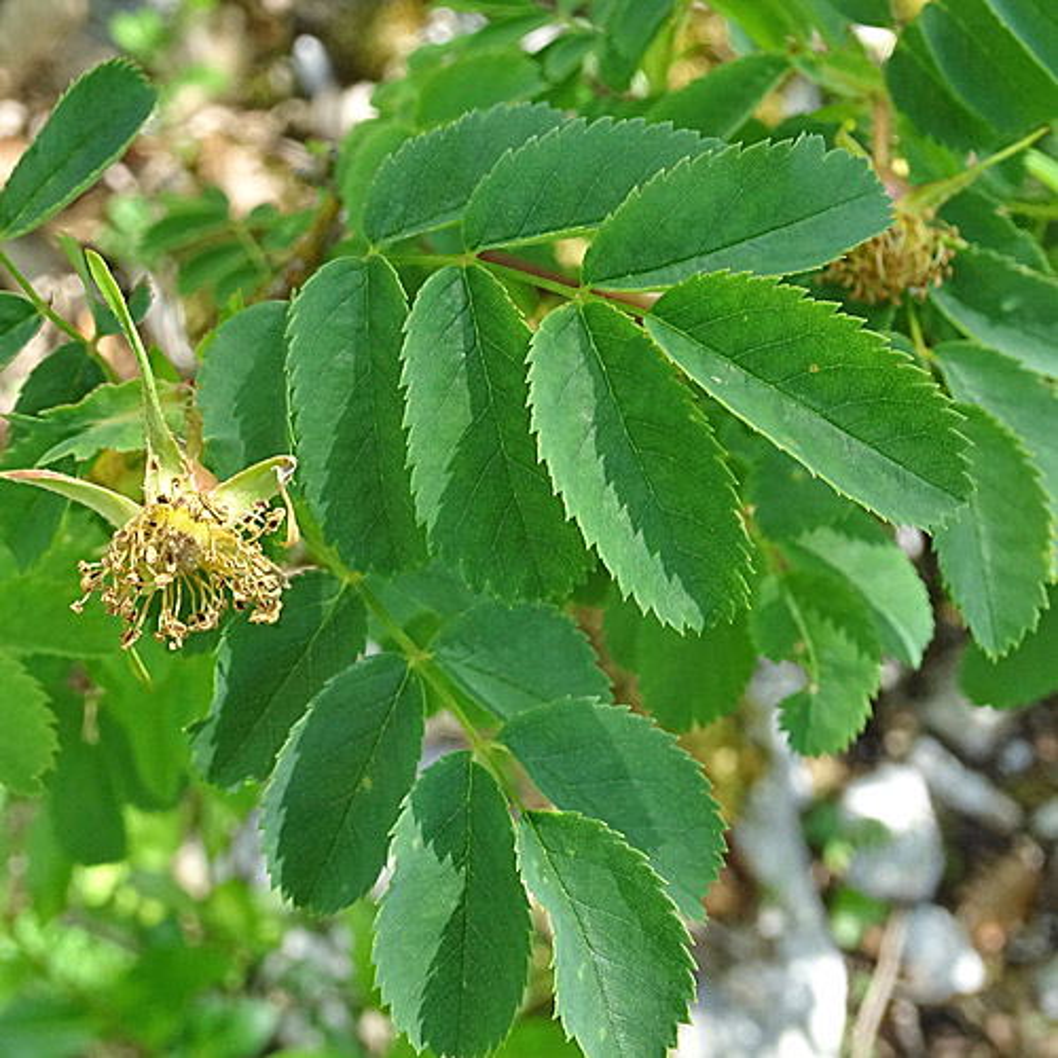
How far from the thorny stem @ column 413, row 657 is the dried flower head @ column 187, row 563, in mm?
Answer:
25 mm
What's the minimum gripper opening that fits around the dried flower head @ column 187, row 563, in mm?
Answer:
19 mm
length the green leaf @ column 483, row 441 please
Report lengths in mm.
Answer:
28 mm
